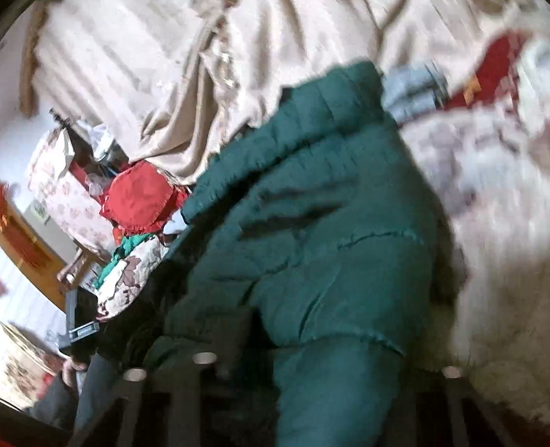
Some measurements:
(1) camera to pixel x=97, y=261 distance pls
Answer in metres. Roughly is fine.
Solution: around 1.39 m
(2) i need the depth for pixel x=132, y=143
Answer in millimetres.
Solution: around 1030 mm
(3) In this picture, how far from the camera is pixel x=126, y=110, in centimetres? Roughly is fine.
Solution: around 94 cm
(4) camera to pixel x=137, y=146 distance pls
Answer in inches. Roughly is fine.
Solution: around 36 in
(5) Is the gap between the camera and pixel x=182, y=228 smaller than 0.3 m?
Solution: no
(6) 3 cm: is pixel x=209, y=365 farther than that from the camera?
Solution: yes
